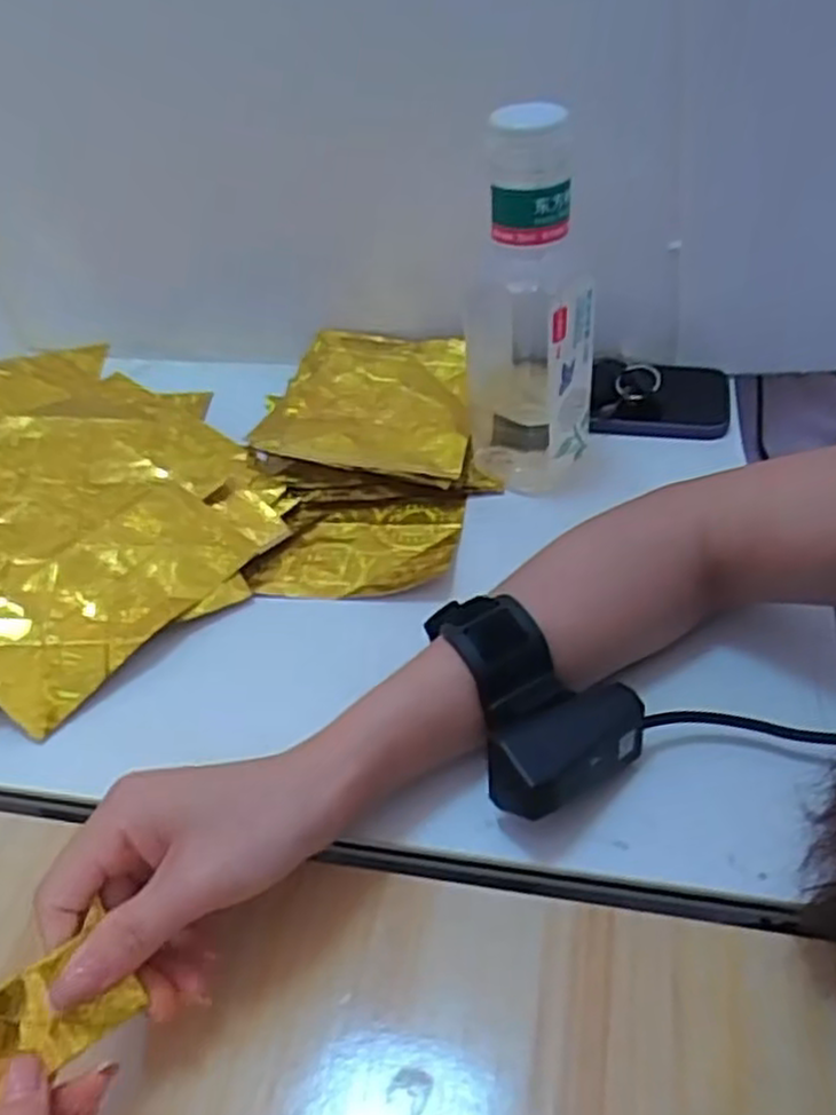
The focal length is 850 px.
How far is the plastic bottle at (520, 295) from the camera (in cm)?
48.0
